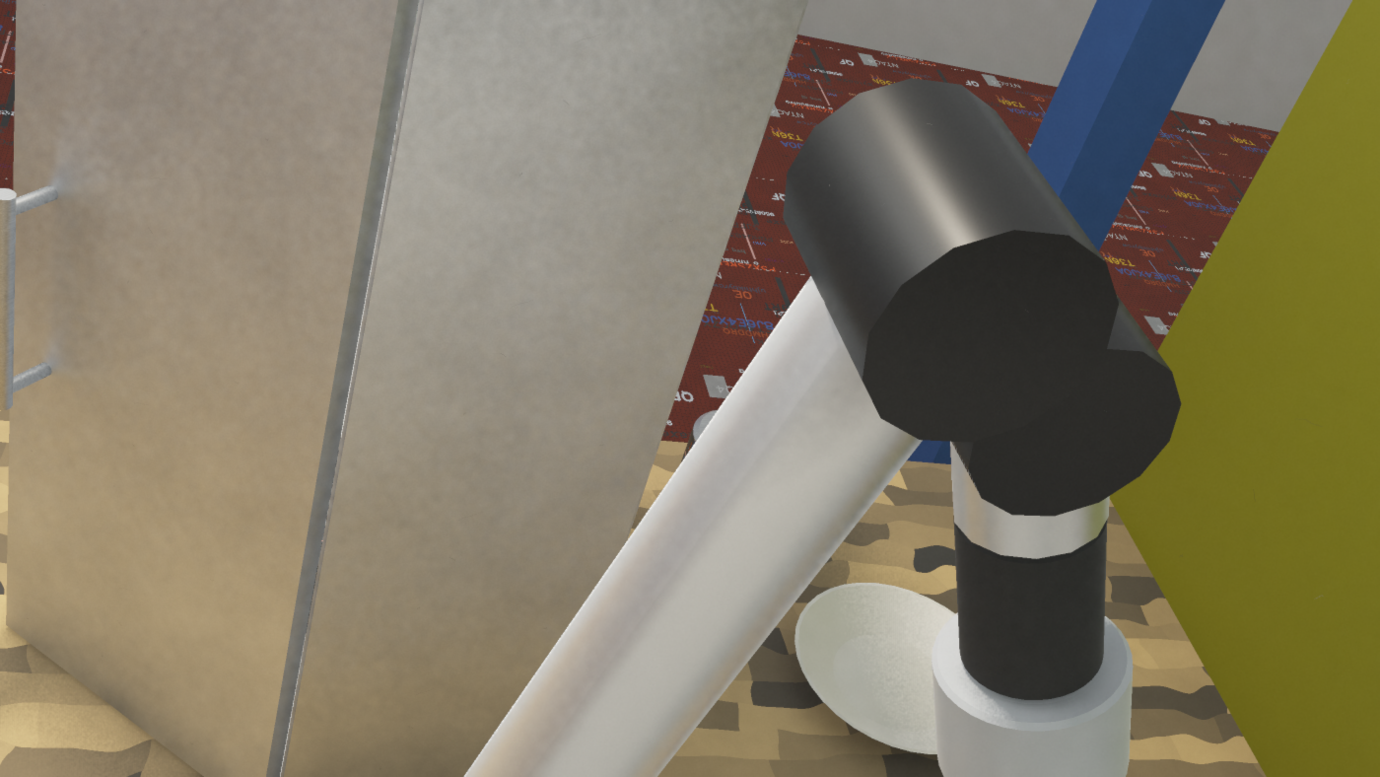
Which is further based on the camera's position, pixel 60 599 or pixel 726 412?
pixel 60 599

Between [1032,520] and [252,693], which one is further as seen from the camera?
[252,693]

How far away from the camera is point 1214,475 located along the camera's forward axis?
134.0cm

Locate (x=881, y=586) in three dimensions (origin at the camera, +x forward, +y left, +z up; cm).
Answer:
(126.3, -15.3, -15.8)

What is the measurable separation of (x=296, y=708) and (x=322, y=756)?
5.0cm

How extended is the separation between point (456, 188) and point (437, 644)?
31.1cm

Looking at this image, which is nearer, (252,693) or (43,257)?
(43,257)

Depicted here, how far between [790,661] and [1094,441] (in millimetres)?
679

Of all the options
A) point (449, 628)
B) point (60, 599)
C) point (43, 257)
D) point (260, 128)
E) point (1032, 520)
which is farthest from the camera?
point (60, 599)

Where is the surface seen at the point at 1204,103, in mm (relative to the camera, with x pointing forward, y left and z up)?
(4495, -1462, 812)

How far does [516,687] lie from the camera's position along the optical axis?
95.9 cm

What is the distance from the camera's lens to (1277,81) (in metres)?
4.480

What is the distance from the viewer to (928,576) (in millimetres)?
1327

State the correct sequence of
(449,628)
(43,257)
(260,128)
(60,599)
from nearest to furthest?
1. (260,128)
2. (43,257)
3. (449,628)
4. (60,599)

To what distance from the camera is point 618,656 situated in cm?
55.0

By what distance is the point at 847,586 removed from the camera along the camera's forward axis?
1.252 m

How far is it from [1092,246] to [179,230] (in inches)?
19.43

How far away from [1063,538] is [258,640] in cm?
49.3

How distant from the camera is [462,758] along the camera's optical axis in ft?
3.250

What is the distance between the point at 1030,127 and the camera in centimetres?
413.6

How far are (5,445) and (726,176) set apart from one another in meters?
0.677

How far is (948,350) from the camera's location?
45.8cm

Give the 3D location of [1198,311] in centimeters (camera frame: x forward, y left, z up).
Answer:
(138.3, -44.5, 6.8)
